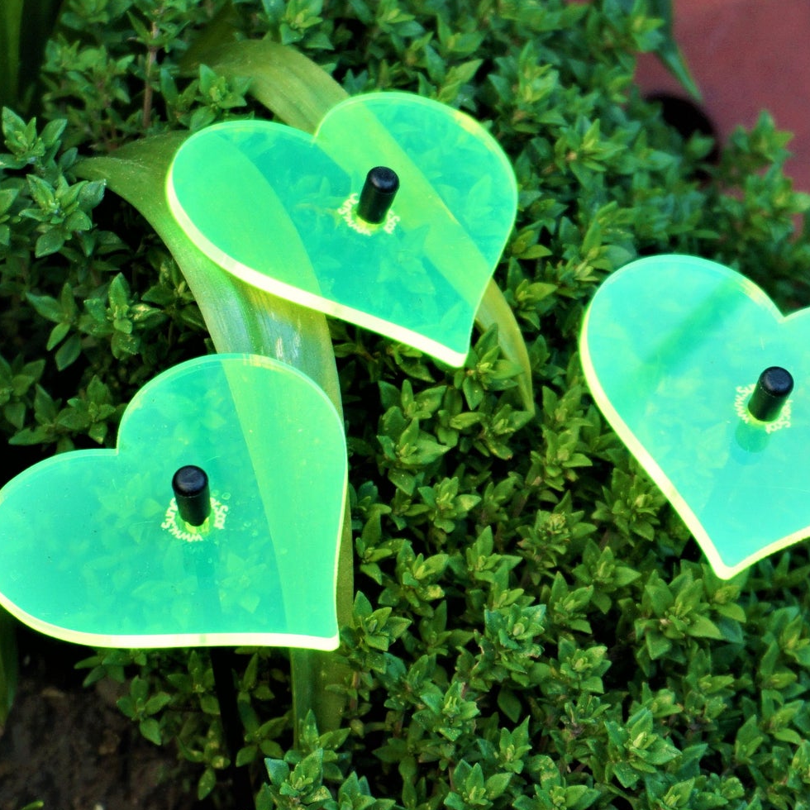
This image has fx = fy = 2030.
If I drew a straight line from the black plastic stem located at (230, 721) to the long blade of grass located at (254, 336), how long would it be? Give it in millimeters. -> Roughly 80 mm.
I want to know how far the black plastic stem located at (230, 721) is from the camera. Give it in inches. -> Approximately 16 in.
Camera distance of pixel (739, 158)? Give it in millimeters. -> The camera is 508 mm from pixel (739, 158).
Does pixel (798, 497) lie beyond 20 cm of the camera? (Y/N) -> Y
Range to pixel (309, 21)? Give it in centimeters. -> Close to 44 cm.
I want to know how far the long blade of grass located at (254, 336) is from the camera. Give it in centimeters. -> 40 cm, roughly.
